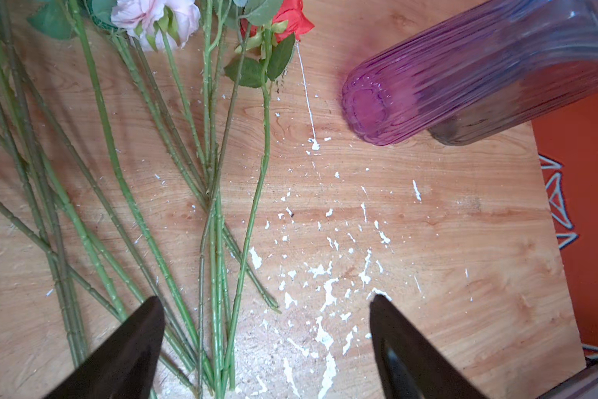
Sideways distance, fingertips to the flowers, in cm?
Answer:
Left 8.9 cm.
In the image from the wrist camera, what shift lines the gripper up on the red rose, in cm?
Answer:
Right 3.0 cm and up 9.5 cm.
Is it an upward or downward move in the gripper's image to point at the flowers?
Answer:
Up.
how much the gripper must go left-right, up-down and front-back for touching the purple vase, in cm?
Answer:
Right 18.3 cm, up 5.3 cm and forward 17.5 cm.
